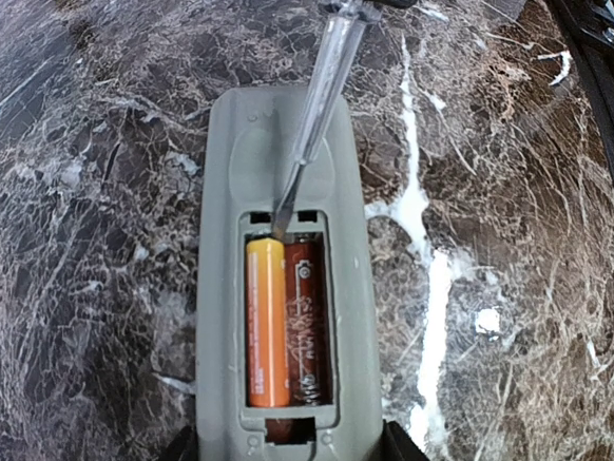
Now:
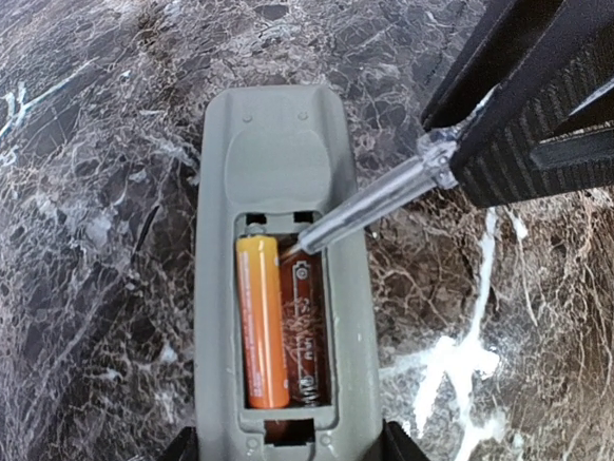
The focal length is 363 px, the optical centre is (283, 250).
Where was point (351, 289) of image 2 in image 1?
moved
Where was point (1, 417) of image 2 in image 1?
out of view
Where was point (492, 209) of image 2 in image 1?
[406, 90]
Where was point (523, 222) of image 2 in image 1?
[439, 97]
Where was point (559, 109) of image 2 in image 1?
moved
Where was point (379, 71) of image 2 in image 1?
[289, 14]
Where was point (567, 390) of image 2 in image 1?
[527, 229]
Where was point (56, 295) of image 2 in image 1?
[40, 235]
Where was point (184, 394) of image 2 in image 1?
[158, 283]
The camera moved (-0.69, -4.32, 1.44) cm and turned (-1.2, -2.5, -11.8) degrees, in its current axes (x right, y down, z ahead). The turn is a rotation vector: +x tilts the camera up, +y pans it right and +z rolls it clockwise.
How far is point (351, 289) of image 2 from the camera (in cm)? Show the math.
In image 1: it moved, so can't triangulate
Estimated depth: about 9.2 cm
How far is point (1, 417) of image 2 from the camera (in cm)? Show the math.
In image 1: out of view, so can't triangulate
Estimated depth: about 9.4 cm
